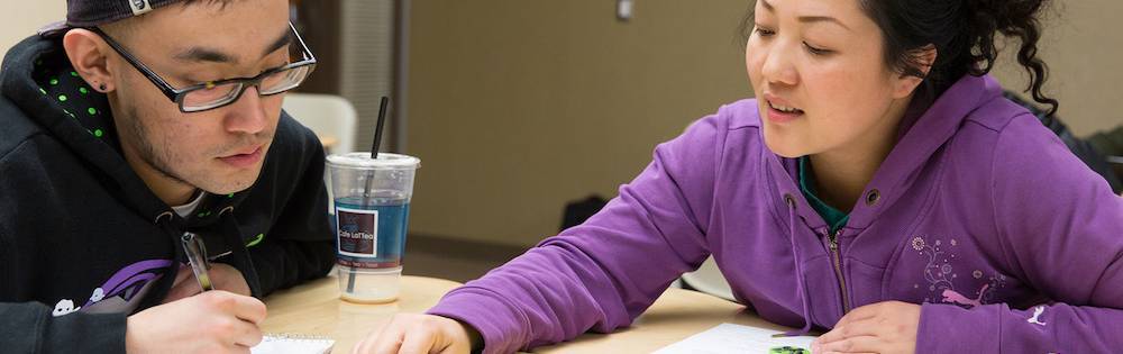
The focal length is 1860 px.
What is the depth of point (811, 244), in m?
1.79
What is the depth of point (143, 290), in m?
1.74
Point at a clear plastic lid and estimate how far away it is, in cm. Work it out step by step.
Pixel: (374, 162)
Edges: (328, 160), (420, 162)
Apparent span = √((420 − 328)² + (162 − 160)²) = 92 px
Real span ≈ 9.3 cm
Depth = focal length × real span ÷ apparent span = 1860 × 9.3 ÷ 92 = 188.0 cm
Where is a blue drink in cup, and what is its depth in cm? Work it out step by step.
Pixel: (371, 223)
Edges: (367, 302), (370, 154)
Apparent span = √((370 − 367)² + (302 − 154)²) = 148 px
Real span ≈ 14.9 cm
Depth = focal length × real span ÷ apparent span = 1860 × 14.9 ÷ 148 = 187.3 cm
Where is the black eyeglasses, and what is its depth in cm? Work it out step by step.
Pixel: (227, 85)
Edges: (90, 29), (303, 79)
Apparent span = √((303 − 90)² + (79 − 29)²) = 219 px
Real span ≈ 19.5 cm
Depth = focal length × real span ÷ apparent span = 1860 × 19.5 ÷ 219 = 165.6 cm
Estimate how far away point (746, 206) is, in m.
1.84
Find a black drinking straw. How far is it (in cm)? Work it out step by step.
Pixel: (372, 174)
Edges: (352, 291), (383, 96)
Apparent span = √((383 − 352)² + (291 − 96)²) = 197 px
Real span ≈ 20.0 cm
Depth = focal length × real span ÷ apparent span = 1860 × 20.0 ÷ 197 = 188.8 cm
